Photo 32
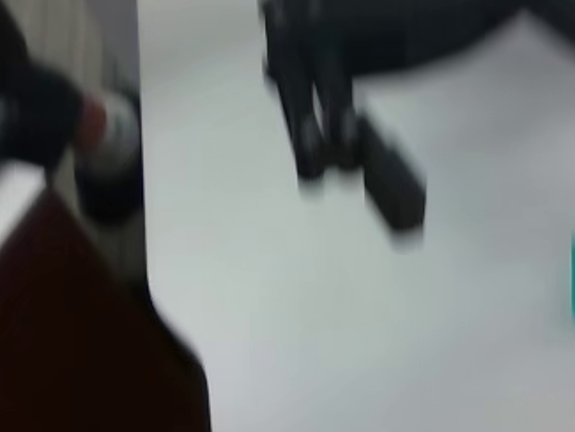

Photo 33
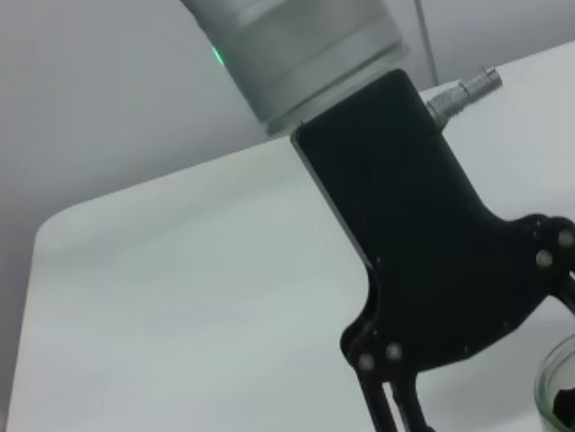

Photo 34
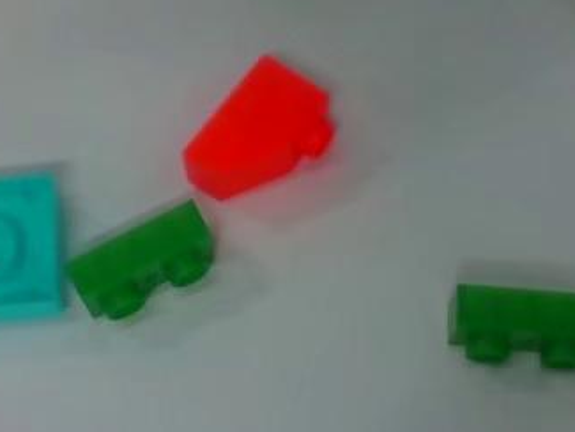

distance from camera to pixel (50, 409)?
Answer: 231 mm.
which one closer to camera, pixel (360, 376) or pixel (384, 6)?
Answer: Pixel (360, 376).
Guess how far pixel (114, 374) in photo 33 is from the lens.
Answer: 554 mm.
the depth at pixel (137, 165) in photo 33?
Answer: 756 mm.
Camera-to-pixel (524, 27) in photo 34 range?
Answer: 266 mm.
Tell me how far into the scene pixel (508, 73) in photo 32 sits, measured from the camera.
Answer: 469 mm.
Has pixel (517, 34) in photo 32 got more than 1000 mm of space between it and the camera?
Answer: Nope.
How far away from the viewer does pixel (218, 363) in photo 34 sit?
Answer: 235 mm.
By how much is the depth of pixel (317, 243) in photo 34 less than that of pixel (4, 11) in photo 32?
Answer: 538 mm.
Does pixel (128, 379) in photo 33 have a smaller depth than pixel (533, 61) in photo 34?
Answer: Nope.
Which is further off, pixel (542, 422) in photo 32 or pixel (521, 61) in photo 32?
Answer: Pixel (521, 61) in photo 32.
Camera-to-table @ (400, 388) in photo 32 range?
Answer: 396 mm.
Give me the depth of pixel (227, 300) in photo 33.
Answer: 581 mm.
